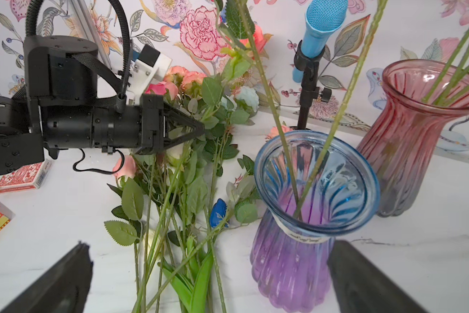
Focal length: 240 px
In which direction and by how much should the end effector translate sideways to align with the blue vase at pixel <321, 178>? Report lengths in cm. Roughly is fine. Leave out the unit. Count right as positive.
11
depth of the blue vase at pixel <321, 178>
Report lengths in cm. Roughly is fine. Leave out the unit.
25
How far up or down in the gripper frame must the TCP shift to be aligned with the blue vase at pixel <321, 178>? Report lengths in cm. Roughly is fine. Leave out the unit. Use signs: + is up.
-7
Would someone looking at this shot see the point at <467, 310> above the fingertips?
no
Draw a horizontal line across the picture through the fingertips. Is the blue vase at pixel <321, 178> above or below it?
above
